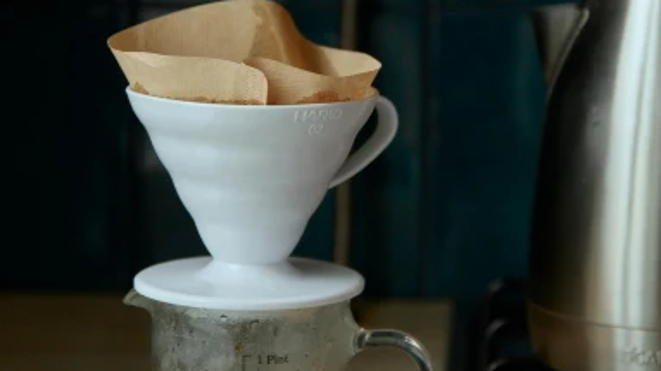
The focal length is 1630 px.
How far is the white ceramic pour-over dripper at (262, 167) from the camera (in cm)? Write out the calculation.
Edge pixels: (132, 110), (398, 117)
True span ≈ 12.7 cm
Span in the image = √((398 - 132)² + (117 - 110)²) = 266 px
Distance from the camera = focal length × true span / span in the image = 1630 × 12.7 / 266 = 77.8 cm
